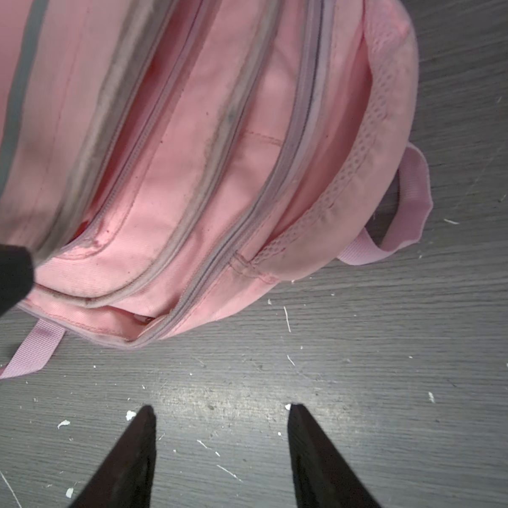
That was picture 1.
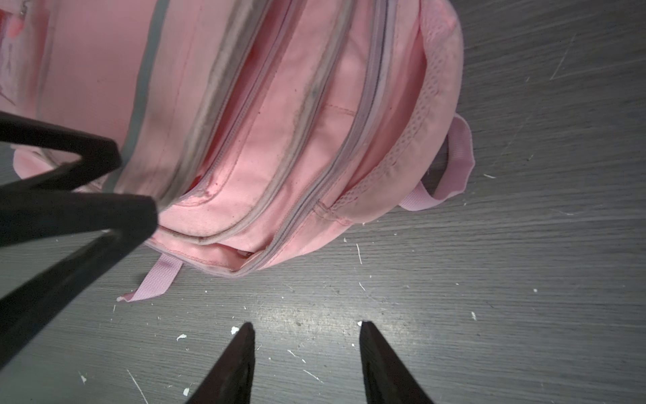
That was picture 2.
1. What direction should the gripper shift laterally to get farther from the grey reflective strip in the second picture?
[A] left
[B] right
B
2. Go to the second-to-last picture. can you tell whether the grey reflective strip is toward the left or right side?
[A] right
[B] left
B
